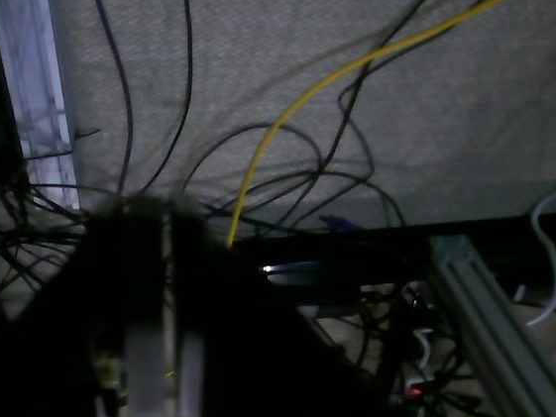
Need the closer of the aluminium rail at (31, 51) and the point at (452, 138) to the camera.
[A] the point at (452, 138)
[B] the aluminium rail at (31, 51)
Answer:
B
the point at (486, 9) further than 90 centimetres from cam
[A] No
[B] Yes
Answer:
A
